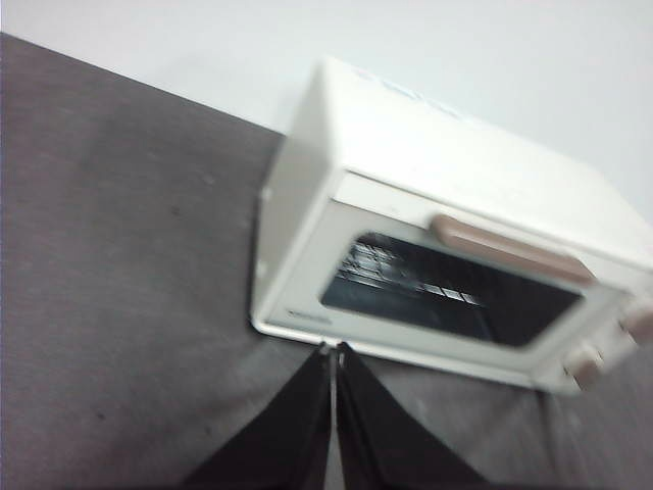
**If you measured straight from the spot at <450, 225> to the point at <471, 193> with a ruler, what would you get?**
They're about 3.9 centimeters apart.

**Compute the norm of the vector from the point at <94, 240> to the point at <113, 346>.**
Roughly 12.0 centimeters.

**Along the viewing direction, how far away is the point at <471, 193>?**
It's about 33.8 centimeters away.

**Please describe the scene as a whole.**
A white, box-shaped appliance resembling a small oven rests on a dark grey surface, with a dark front window, a brownish handle and round knobs. The dark tips of a gripper are visible at the bottom of the view, and the background is pale. The image is somewhat blurred.

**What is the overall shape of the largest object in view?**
A rectangular box

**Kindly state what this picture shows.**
The picture shows a white, oven-like appliance on a dark surface, viewed from above a dark gripper.

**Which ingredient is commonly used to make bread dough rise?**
Yeast

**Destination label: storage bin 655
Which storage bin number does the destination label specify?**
Bin 655

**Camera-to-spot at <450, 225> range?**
It's about 31.6 centimeters away.

